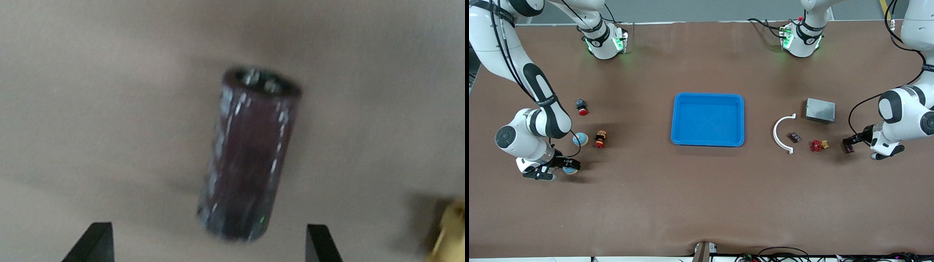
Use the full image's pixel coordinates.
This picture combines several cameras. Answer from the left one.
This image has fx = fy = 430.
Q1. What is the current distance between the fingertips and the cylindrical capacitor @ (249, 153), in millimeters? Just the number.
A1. 44

